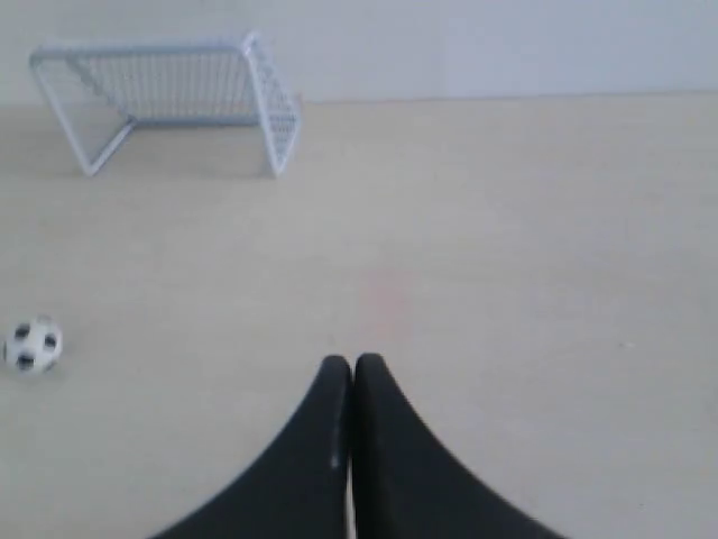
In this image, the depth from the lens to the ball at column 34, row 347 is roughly 39.5 centimeters.
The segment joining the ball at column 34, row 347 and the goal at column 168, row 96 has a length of 32.0 centimeters.
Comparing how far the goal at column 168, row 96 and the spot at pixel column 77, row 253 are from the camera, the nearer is the spot at pixel column 77, row 253.
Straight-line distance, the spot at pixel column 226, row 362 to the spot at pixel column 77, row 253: 20.2 centimeters.
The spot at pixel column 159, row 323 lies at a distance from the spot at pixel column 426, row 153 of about 28.8 centimeters.
